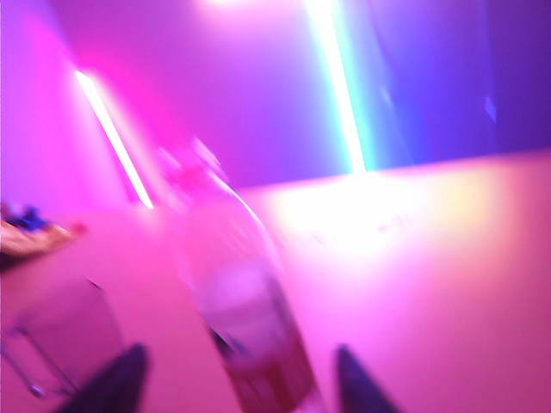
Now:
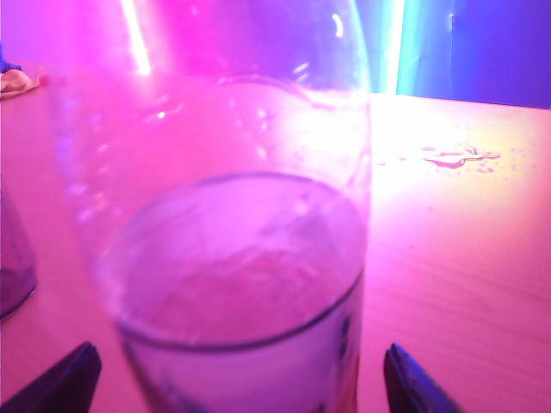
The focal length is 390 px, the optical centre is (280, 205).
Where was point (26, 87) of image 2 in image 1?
[69, 239]
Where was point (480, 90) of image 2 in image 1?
[432, 147]
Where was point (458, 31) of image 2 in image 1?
[398, 106]
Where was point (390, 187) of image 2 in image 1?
[341, 250]
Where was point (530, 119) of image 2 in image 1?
[434, 179]
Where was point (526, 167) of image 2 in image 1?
[427, 216]
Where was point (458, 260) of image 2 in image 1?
[382, 286]
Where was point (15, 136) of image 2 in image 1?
[74, 278]
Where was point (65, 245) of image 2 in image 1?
[139, 339]
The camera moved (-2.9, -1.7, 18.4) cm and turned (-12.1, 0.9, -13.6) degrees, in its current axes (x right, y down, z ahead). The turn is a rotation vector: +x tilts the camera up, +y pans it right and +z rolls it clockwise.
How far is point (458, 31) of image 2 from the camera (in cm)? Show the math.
In image 1: (398, 106)
Lens distortion: small
Without the rotation = (398, 106) rotated by (12.1, -0.9, 13.6) degrees = (431, 47)
Shift in x = 431 - 458 = -27 px
Pixels from centre = 431 - 280 = 151 px
Depth = (focal length * move right - pixels from centre * move ahead) / shift = (390 * (-2.9) - 151 * 18.4) / (-27) = (-1131 - 2778.4) / (-27) = -3909.4 / (-27) = 144.8 cm
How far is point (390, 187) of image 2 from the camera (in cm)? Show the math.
In image 1: (341, 250)
Lens distortion: small
Without the rotation = (341, 250) rotated by (12.1, -0.9, 13.6) degrees = (332, 180)
Shift in x = 332 - 390 = -58 px
Pixels from centre = 332 - 280 = 52 px
Depth = (focal length * move right - pixels from centre * move ahead) / shift = (390 * (-2.9) - 52 * 18.4) / (-58) = (-1131 - 956.8) / (-58) = -2087.8 / (-58) = 36.0 cm
